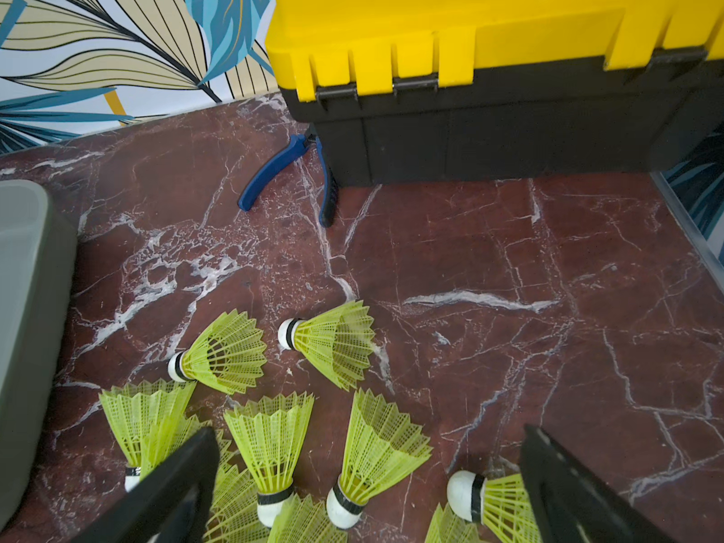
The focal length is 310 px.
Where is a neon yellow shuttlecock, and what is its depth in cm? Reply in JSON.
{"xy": [222, 360], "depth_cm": 26.0}
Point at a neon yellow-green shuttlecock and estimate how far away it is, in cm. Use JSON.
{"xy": [303, 525], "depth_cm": 21.4}
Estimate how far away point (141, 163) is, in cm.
42.1
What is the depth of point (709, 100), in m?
0.220
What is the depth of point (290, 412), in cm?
21.2
